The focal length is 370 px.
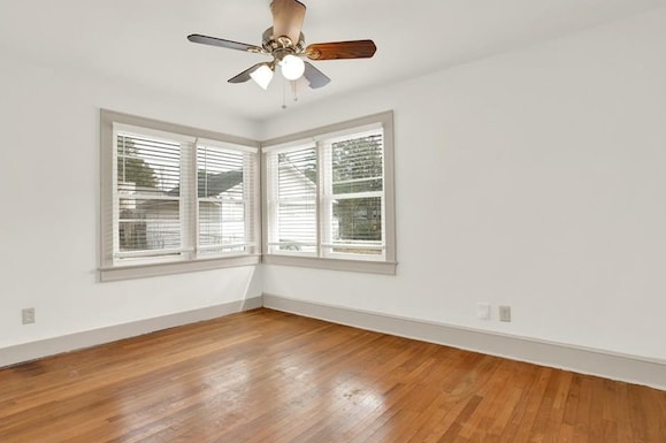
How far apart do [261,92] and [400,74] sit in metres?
1.47

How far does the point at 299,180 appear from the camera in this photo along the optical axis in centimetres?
469

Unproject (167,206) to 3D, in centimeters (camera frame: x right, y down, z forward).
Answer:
(-186, -17, 405)

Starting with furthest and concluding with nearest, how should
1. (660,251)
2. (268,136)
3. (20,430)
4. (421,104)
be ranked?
1. (268,136)
2. (421,104)
3. (660,251)
4. (20,430)

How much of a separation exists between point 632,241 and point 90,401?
3.84 m

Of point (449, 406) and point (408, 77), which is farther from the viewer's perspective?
point (408, 77)

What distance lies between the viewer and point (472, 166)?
3301mm

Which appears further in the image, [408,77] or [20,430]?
[408,77]

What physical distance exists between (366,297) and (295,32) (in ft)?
8.72

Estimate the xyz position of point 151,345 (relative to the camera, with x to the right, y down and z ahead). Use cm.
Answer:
(-173, 118, 339)

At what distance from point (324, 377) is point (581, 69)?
2990 millimetres

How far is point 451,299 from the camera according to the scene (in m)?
3.40

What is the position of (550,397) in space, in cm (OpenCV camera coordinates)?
(140, 114, 238)

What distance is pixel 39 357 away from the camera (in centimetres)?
304

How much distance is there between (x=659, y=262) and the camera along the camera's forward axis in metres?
2.55

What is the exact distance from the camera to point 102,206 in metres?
3.48

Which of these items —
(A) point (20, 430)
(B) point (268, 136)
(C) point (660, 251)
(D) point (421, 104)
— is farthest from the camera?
(B) point (268, 136)

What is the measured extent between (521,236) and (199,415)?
272 cm

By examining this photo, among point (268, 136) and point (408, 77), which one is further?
point (268, 136)

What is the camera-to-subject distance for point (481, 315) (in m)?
3.23

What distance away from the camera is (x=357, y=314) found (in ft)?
13.2

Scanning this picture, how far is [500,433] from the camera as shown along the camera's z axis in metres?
1.98

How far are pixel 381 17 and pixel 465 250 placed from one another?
2.02 m
